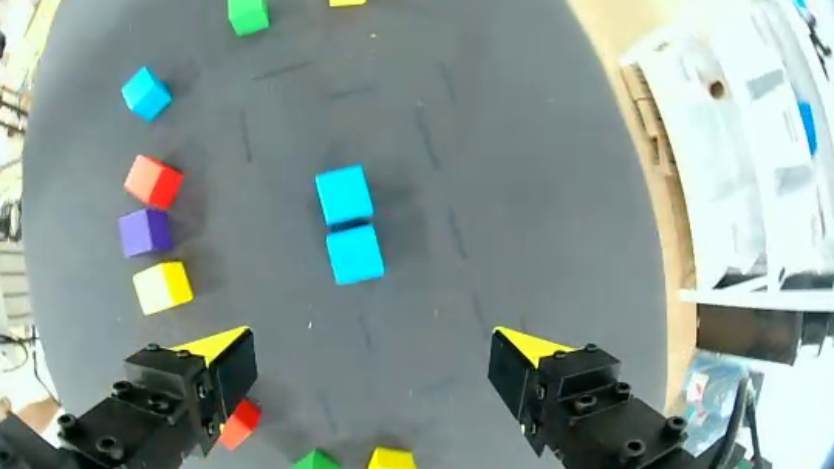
<question>After rotating the image 360 degrees, is the blue cube at (355, 253) on the right or left of the matte yellow cube at (163, 287)?</question>
<answer>Right.</answer>
<question>If the photo were flipped horizontally, which side would the matte yellow cube at (163, 287) be on, left or right?</question>
<answer>Right.</answer>
